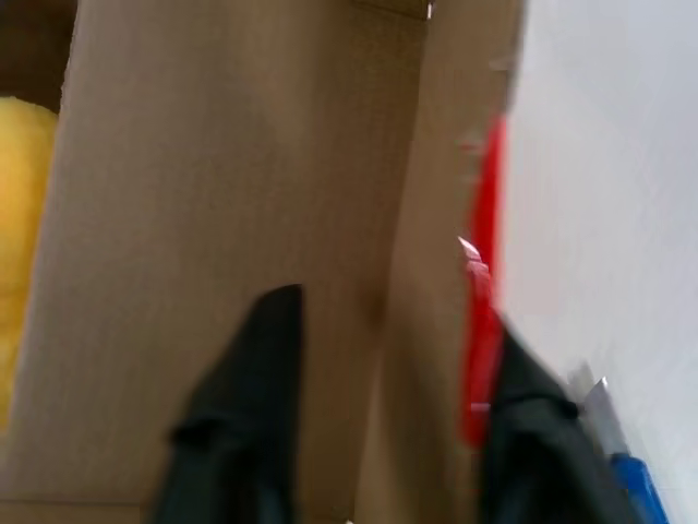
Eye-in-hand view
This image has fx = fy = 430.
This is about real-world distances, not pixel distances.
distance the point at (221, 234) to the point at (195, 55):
5.2 cm
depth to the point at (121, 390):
11.4 cm
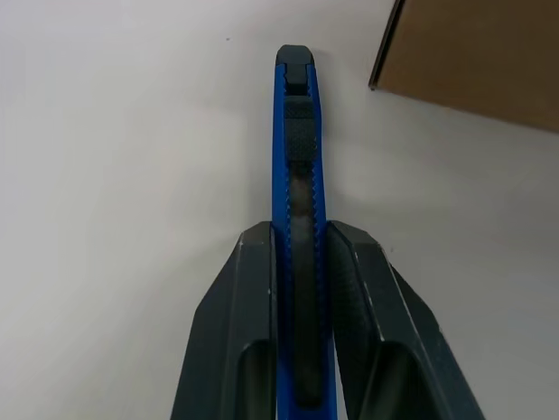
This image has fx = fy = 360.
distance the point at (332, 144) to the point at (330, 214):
2.6 cm
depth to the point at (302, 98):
11.2 cm
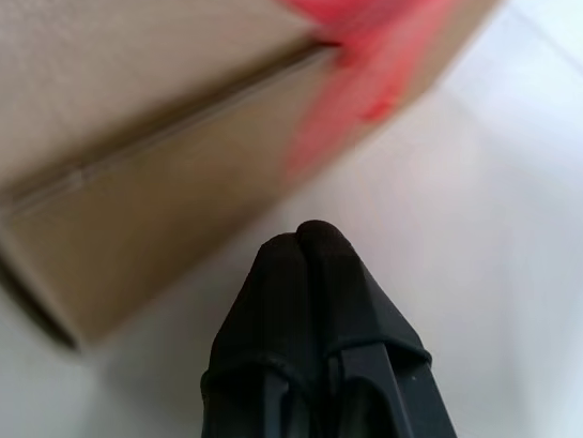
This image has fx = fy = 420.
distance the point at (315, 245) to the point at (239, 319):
2.0 cm
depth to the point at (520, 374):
10.6 cm
